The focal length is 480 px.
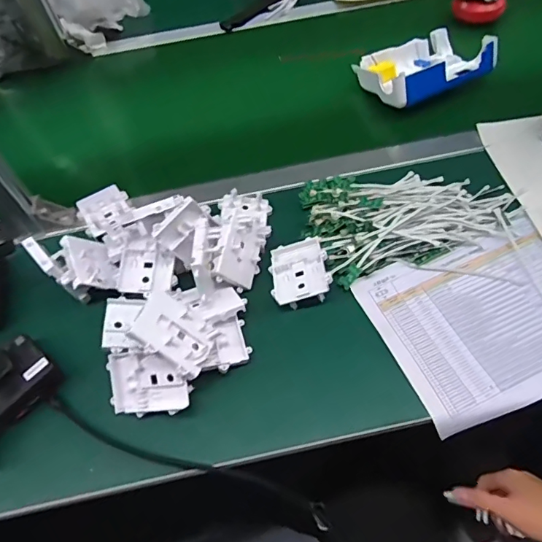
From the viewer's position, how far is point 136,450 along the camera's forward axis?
47.8 centimetres

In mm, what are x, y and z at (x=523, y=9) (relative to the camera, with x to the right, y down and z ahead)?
(543, -562, 993)

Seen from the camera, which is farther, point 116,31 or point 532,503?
point 116,31

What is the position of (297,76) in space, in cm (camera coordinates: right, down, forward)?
(4.9, -35.5, 86.8)

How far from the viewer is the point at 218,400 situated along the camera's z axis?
0.509 meters

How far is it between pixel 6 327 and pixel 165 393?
0.774 feet

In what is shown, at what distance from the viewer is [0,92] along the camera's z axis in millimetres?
953

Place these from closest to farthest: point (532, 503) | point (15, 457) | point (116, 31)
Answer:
point (532, 503)
point (15, 457)
point (116, 31)

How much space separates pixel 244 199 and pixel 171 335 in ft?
0.747

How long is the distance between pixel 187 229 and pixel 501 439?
49.2cm

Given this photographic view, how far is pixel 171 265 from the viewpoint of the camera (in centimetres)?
56.8

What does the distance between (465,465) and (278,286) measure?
36.8 cm

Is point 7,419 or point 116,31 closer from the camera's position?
point 7,419

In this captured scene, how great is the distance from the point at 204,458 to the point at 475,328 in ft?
1.036

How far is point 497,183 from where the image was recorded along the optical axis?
24.33 inches

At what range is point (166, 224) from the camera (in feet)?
1.742

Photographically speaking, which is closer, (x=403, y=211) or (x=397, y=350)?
(x=397, y=350)

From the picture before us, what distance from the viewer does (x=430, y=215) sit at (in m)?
0.577

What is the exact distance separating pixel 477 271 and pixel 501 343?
90 mm

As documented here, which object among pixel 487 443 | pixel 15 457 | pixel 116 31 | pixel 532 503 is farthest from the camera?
pixel 116 31

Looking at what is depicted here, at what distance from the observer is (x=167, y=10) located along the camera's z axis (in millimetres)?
1008

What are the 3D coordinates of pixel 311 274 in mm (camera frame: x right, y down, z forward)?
(47, 4, 543)

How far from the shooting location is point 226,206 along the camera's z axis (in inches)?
24.51
